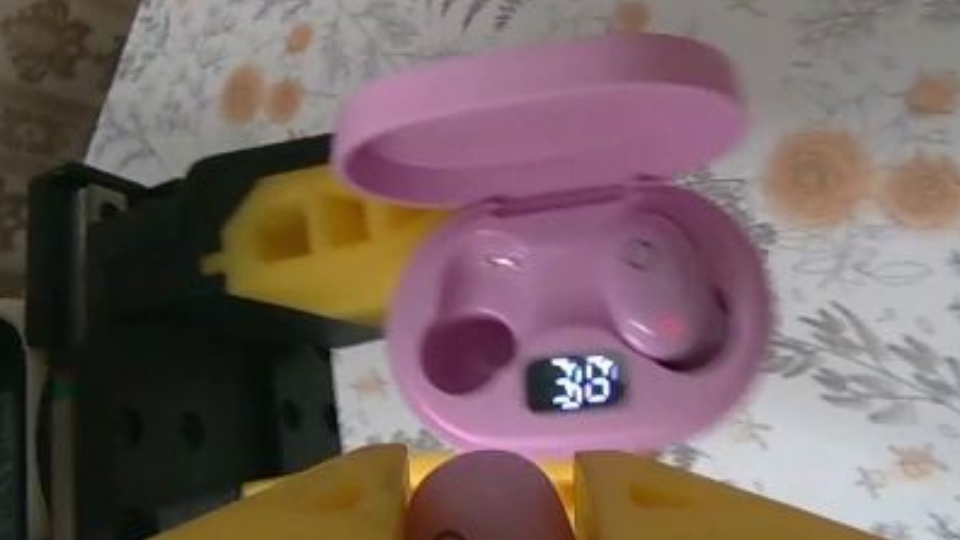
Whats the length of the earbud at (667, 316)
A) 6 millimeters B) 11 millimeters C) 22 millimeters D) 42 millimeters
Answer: C)
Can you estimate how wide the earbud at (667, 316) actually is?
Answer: 14 millimeters
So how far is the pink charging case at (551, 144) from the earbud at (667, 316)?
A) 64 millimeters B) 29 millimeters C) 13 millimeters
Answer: B)
